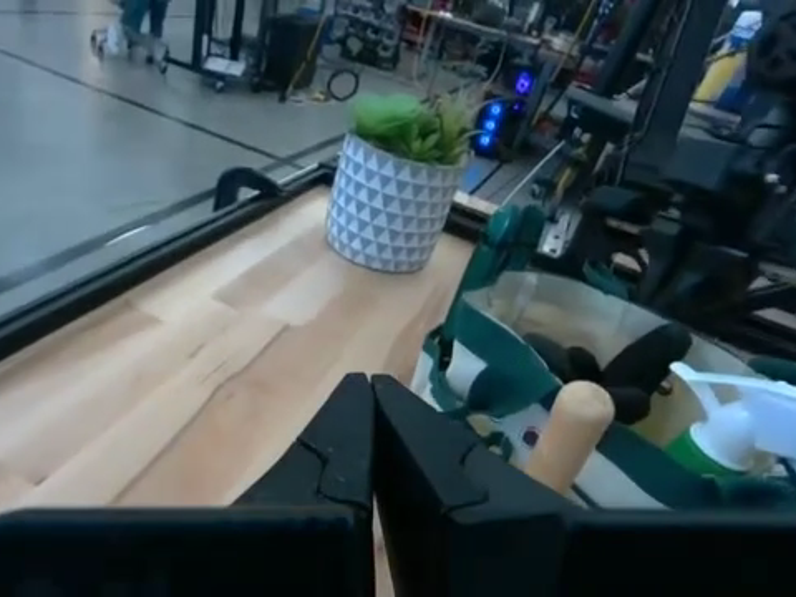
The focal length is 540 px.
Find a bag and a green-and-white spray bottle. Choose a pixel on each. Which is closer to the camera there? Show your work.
Bag: at (485, 378), depth ≈ 24.9 cm
Green-and-white spray bottle: at (786, 422), depth ≈ 21.4 cm
Depths: 21.4 < 24.9
Closer: green-and-white spray bottle
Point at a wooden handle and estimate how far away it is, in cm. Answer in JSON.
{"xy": [584, 408], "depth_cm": 17.3}
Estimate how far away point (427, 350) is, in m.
0.315
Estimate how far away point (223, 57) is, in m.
4.156
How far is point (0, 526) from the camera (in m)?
0.035
